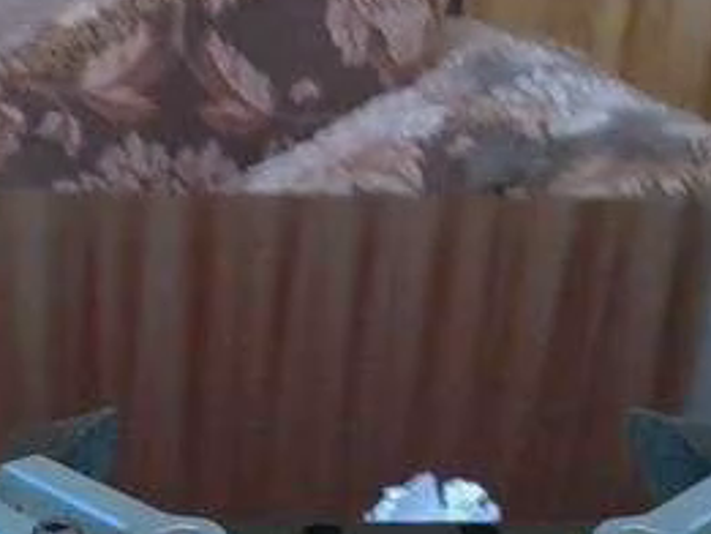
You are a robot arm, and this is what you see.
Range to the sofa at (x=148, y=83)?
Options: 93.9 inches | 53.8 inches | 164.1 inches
53.8 inches

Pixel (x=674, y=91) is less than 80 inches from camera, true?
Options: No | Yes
No

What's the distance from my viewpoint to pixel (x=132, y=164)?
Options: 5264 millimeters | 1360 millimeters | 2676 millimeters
1360 millimeters

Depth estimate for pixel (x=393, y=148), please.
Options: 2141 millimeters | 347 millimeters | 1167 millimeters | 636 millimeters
1167 millimeters

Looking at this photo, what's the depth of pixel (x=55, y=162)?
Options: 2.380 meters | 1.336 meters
1.336 meters

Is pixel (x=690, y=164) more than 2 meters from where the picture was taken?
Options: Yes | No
No

